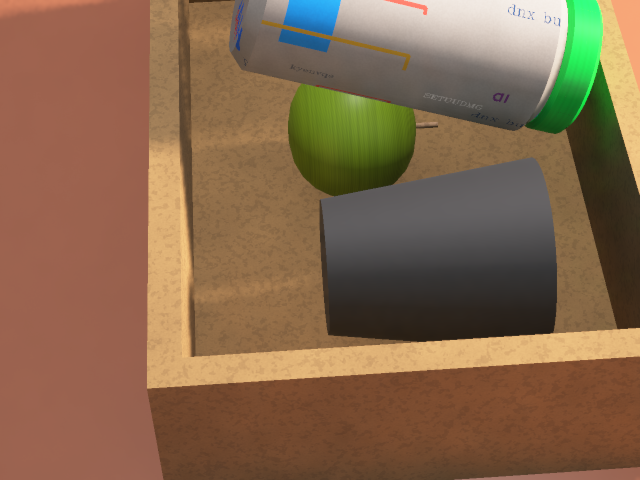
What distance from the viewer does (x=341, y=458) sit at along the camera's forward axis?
0.532 meters

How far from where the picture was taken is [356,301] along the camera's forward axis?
0.541 metres

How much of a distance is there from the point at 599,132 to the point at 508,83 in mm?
61

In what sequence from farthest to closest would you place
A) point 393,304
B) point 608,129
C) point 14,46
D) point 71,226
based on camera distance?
point 14,46, point 71,226, point 608,129, point 393,304

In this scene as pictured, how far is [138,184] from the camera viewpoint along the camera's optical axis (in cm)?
65.2

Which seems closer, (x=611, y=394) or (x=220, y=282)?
(x=611, y=394)

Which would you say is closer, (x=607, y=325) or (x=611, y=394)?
(x=611, y=394)

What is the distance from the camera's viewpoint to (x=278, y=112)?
0.678 metres

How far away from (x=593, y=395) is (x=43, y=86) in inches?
12.79

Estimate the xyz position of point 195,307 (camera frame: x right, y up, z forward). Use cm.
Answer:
(-5.3, -2.9, 60.2)

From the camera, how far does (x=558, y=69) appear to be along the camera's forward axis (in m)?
0.567

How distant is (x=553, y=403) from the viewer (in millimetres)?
514

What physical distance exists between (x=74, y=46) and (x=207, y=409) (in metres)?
0.277

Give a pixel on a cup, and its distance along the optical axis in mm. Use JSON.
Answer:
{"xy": [442, 257], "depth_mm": 534}

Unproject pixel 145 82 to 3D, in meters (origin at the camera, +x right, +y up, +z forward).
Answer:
(-0.086, 0.077, 0.696)

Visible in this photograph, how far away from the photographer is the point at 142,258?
624mm

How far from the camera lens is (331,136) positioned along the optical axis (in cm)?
59.8

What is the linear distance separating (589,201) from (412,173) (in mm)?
81
